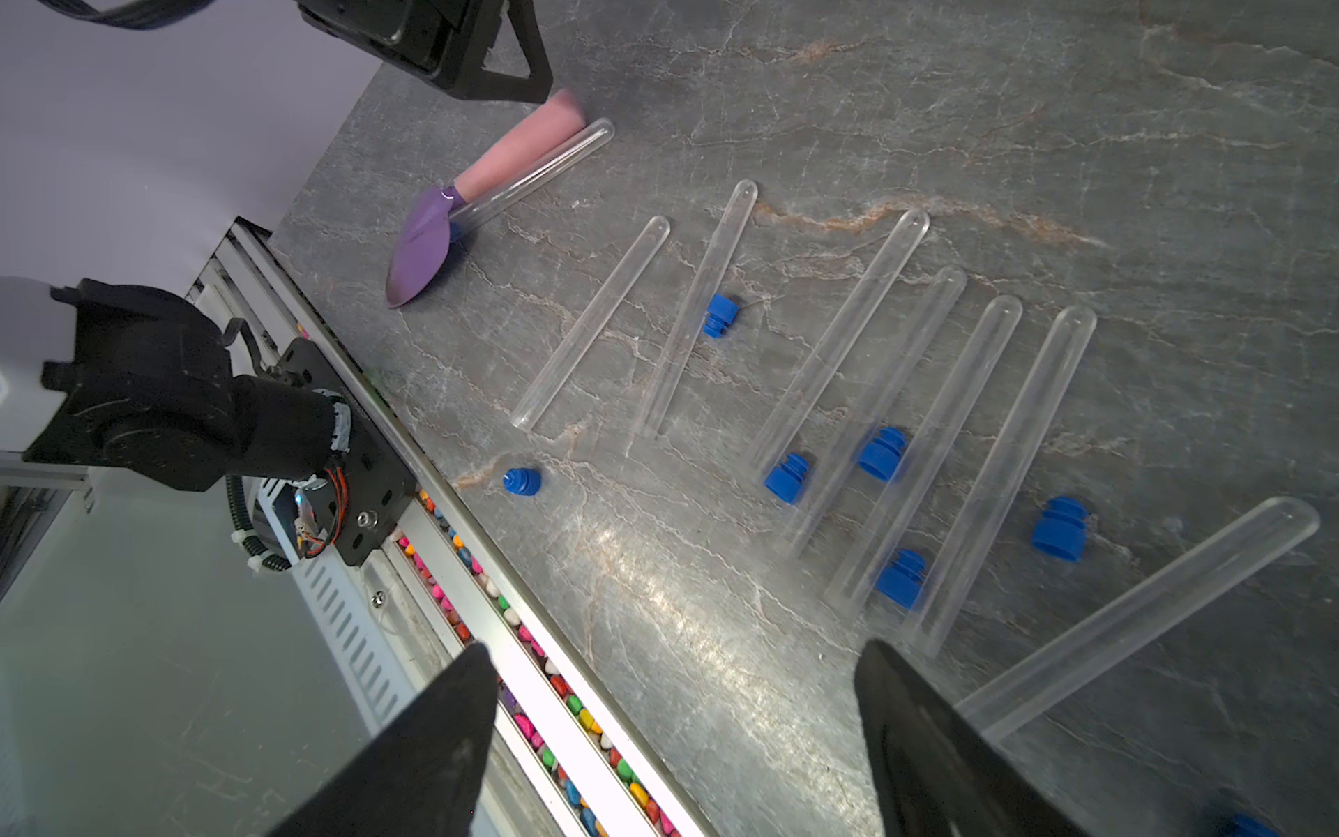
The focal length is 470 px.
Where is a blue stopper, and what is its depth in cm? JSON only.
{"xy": [1062, 533], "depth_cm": 18.1}
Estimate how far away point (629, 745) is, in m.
0.236
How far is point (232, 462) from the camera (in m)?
0.287
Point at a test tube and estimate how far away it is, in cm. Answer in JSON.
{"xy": [1071, 660], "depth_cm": 18.1}
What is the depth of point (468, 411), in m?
0.322
